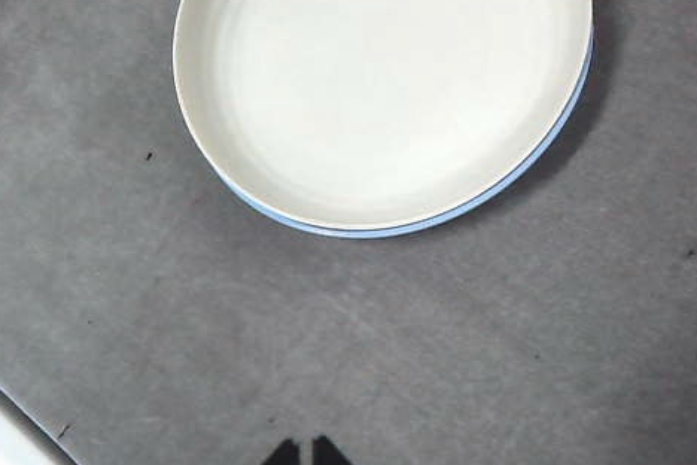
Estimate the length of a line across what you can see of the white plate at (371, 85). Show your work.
Actual span ~ 19.5 cm
Edge pixels: (177, 89), (578, 89)
Span in pixels = 578 - 177 = 401 px
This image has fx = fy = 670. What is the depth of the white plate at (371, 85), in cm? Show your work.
Distance from the camera = focal length * actual span / span in pixels = 670 * 19.5 / 401 = 32.6 cm
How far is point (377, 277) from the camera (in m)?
0.331
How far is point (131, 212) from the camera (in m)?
0.379
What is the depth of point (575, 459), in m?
0.287
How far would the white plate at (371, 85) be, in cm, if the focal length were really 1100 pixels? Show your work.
Distance from the camera = focal length * actual span / span in pixels = 1100 * 19.5 / 401 = 53.5 cm
